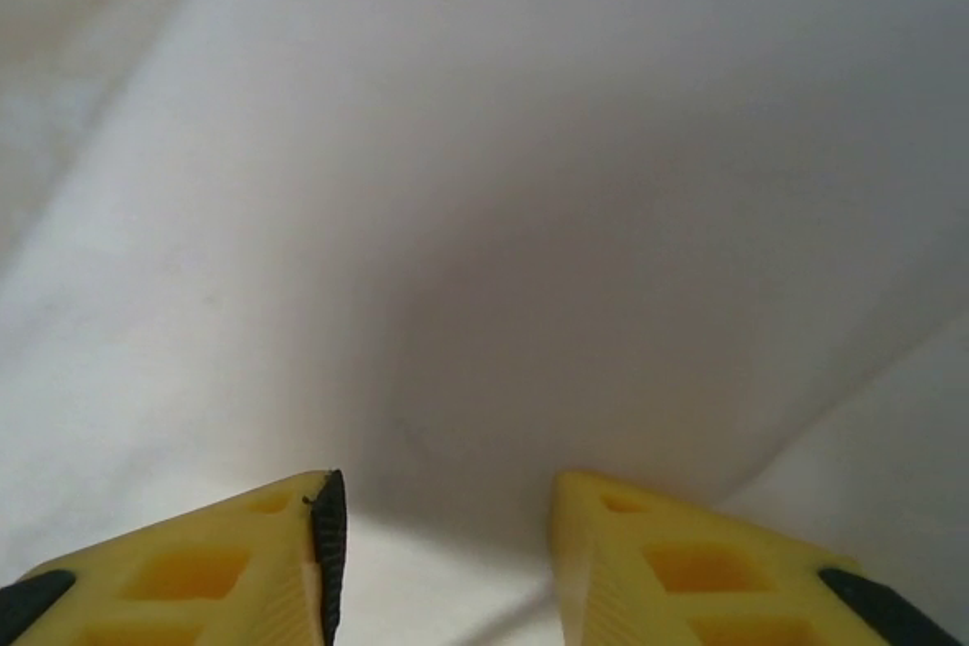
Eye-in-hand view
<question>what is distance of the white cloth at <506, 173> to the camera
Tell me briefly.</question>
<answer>Roughly 9.6 centimeters.</answer>
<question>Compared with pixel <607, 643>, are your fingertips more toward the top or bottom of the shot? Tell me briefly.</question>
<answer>The fingertips are nearer the top of the shot than pixel <607, 643>.</answer>
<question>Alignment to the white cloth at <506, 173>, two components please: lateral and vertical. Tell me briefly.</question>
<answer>The offset is 0.9 centimeters right and 4.2 centimeters up.</answer>
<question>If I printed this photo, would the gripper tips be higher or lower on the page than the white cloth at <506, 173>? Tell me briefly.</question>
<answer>The gripper tips are lower in the photo.</answer>
